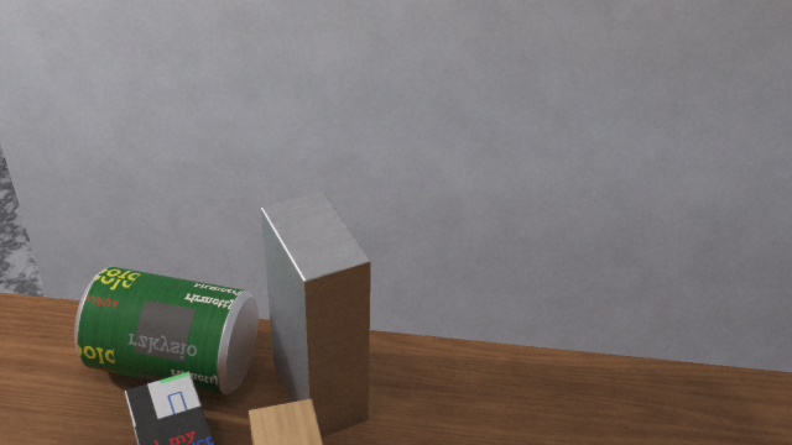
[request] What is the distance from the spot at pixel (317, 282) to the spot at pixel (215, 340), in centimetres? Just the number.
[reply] 11.4
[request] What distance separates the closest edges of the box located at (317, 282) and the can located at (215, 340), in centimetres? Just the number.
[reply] 1.6
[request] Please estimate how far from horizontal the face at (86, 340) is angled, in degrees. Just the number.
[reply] 69
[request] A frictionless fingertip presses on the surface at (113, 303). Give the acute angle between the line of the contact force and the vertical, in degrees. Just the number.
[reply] 23
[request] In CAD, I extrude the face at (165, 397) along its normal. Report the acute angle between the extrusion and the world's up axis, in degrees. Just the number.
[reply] 0
